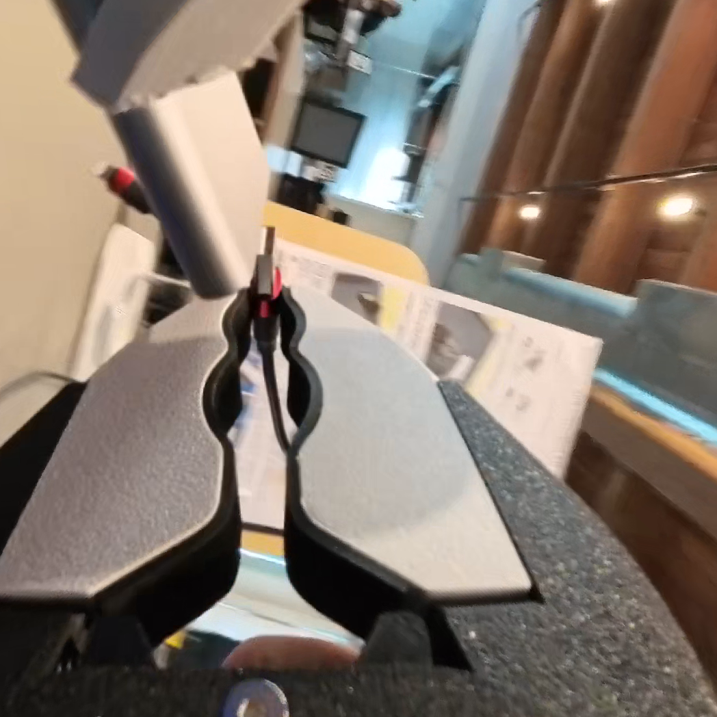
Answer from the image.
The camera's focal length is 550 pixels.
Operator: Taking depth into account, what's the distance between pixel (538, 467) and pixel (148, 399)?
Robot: About 61 millimetres.
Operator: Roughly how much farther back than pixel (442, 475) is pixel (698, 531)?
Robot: About 3379 millimetres.
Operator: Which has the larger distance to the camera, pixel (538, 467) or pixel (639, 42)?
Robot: Pixel (639, 42).
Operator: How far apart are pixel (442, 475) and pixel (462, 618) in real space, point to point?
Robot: About 20 millimetres.
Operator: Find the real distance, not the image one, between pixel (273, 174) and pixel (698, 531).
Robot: About 3034 millimetres.
